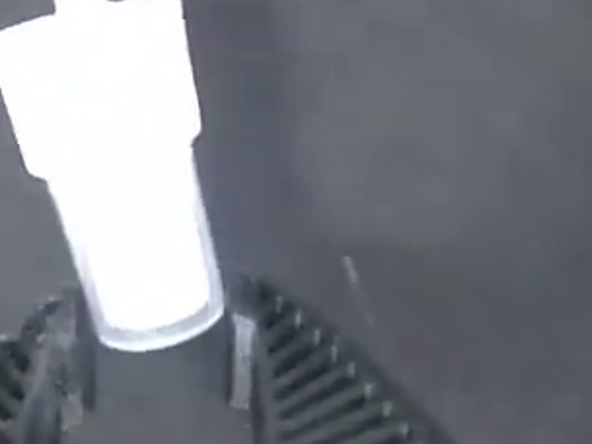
Query: Estimate, in the real 3D scene, the distance from the spot at <298, 63> to the spot at <102, 382>.
a: 66 mm
b: 101 mm
c: 156 mm
Result: a
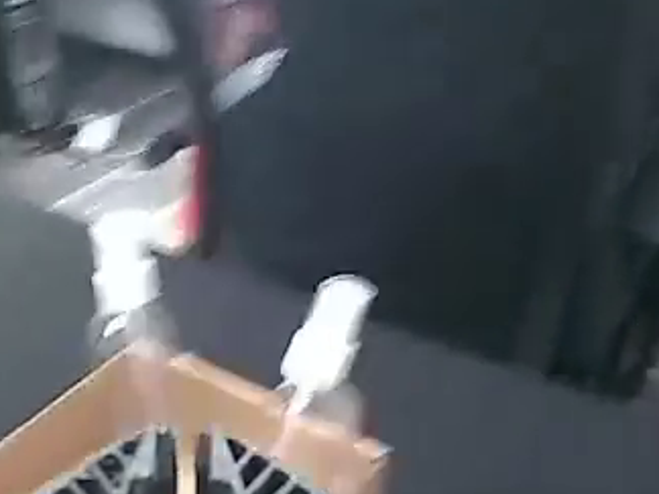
Query: Estimate, in the real 3D scene, the distance from the spot at <519, 474> to the spot at <53, 179>.
a: 854 mm
b: 1723 mm
Result: b
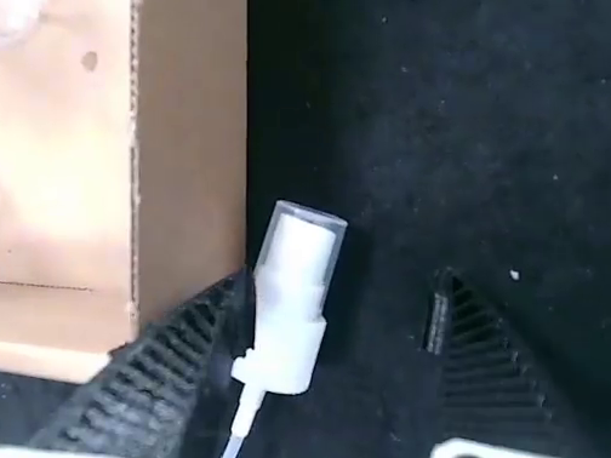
Query: Estimate, in the real 3D scene, the distance from the spot at <268, 366> to the spot at <333, 333>.
Result: 19 mm
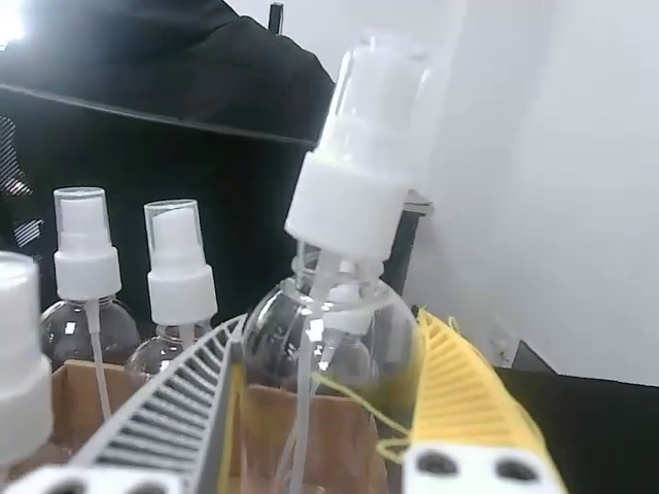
Query: Estimate, in the real 3D scene, the distance from the spot at <567, 234> to the spot at <590, 128>.
a: 83 mm
b: 249 mm
c: 144 mm
Result: b
